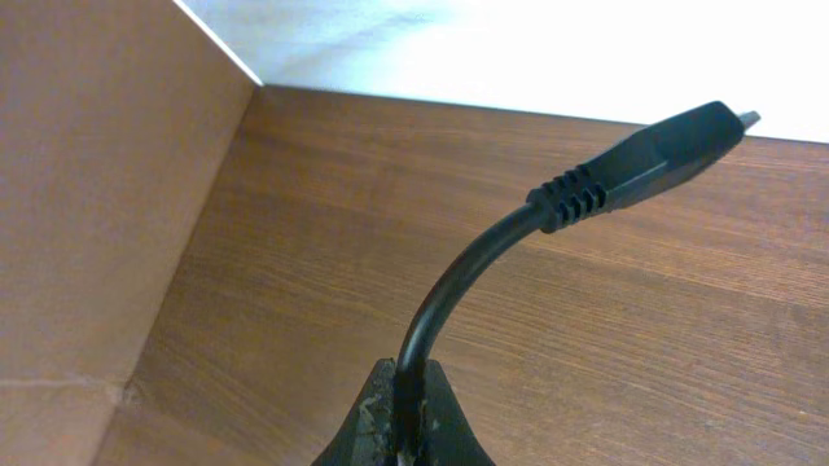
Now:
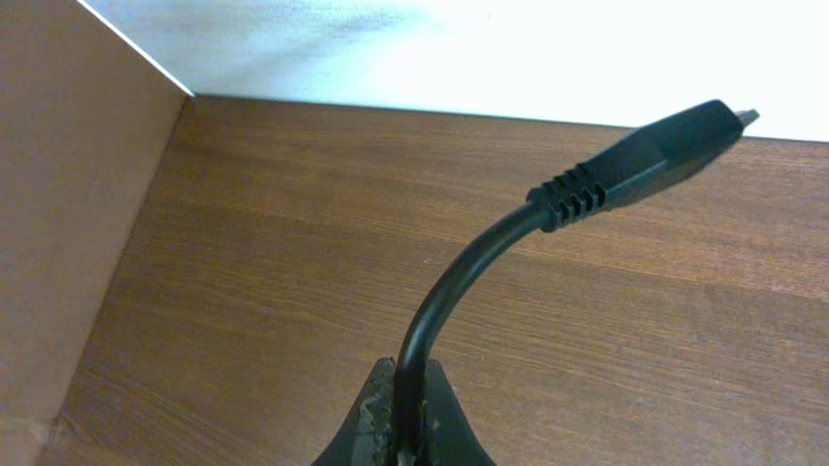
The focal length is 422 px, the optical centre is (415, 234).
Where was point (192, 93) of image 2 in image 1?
[261, 83]
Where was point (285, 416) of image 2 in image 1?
[336, 402]
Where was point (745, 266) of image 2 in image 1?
out of view
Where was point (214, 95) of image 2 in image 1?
[281, 85]
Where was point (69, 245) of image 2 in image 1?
[146, 224]
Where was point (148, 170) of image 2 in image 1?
[218, 156]
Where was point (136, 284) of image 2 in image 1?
[203, 264]
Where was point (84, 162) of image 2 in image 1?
[164, 146]
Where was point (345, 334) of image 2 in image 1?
[398, 327]
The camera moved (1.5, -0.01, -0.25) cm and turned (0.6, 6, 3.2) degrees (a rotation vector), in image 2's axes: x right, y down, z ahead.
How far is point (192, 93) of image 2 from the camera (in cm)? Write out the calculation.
In image 1: (261, 83)
Lens distortion: small
With the camera's turn undone = (261, 83) rotated by (-0.6, -6, -3.2) degrees = (201, 92)
Disparity in x = 201 - 192 = 9 px, too small to triangulate
Depth ~ 56.9 cm
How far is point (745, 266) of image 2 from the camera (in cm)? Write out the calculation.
In image 1: out of view, so can't triangulate
Depth ~ 36.8 cm
